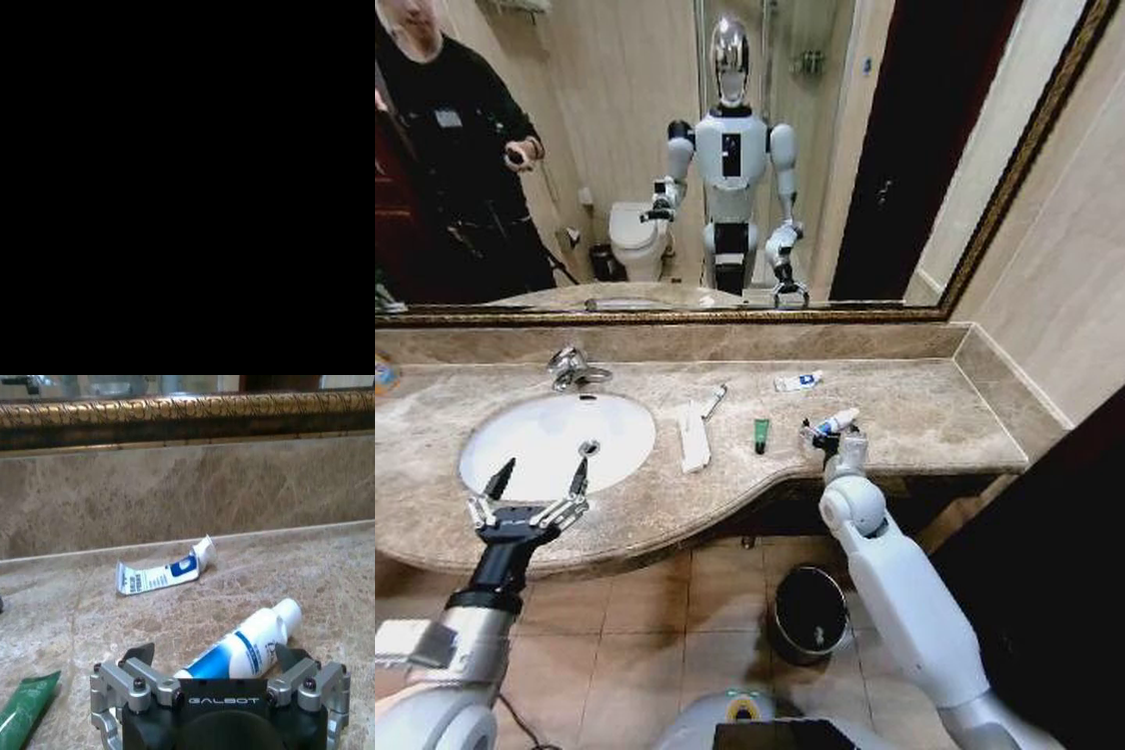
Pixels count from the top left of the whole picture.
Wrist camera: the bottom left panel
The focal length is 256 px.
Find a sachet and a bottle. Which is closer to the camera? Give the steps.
Sachet: pixel (162, 574), depth ≈ 37.2 cm
Bottle: pixel (241, 647), depth ≈ 20.8 cm
Compare the depths: 20.8 < 37.2
Closer to the camera: bottle
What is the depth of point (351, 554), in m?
0.408
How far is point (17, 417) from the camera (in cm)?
35.8
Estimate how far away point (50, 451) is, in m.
0.388
